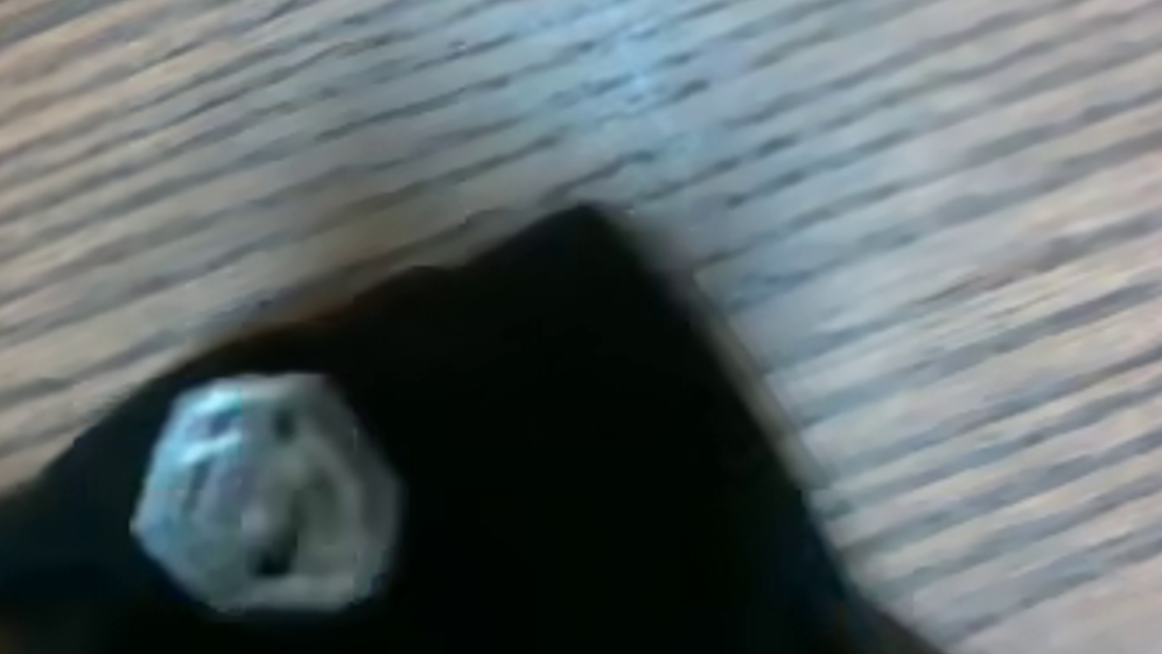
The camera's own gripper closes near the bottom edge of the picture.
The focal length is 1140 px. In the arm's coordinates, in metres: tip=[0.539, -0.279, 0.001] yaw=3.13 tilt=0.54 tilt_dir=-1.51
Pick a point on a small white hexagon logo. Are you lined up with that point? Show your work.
Small white hexagon logo: at (264, 494)
Where the gripper would land: (460, 617)
Error right in the image ~ -0.016 m
Error up in the image ~ 0.011 m
Image right, in the arm's axes = (cos(yaw), sin(yaw)) = (cos(3.13), sin(3.13)) = (-1.000, 0.012)
Image up, in the arm's axes = (-sin(yaw), cos(yaw)) = (-0.012, -1.000)
Move = error right * image right + error up * image up = -0.016 * (-1.000, 0.012) + 0.011 * (-0.012, -1.000) = (0.016, -0.011) m
New position = tip + move = (0.539, -0.279) + (0.016, -0.011) = (0.555, -0.290) m
Length of the move = sqrt(0.016**2 + (-0.011)**2) = 0.019 m
Lined up (within 0.02 m)? 0.019 < 0.02, so yes
